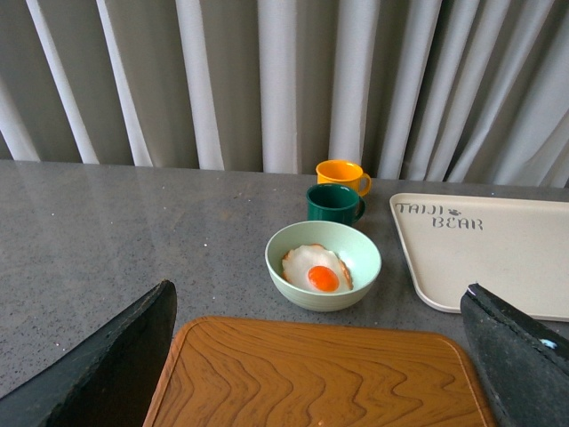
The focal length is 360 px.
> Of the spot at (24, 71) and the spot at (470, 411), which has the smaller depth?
The spot at (470, 411)
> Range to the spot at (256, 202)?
About 60.6cm
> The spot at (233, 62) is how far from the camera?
About 61.0cm
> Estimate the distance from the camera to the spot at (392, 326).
About 38.3cm
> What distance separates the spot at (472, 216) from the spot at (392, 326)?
About 29.3cm
